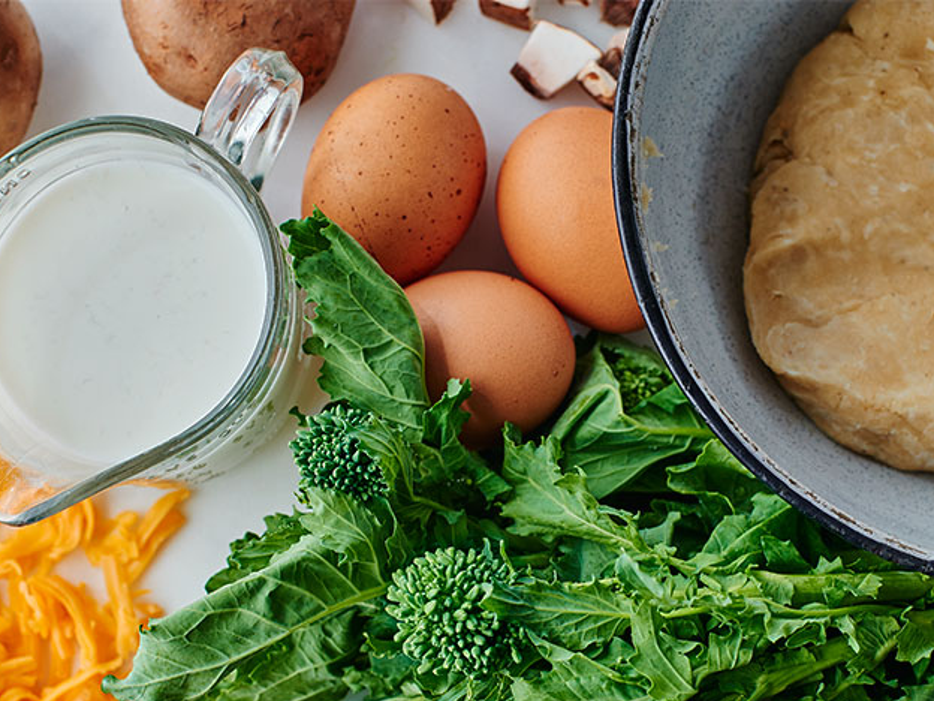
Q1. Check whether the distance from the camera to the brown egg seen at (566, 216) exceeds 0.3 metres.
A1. yes

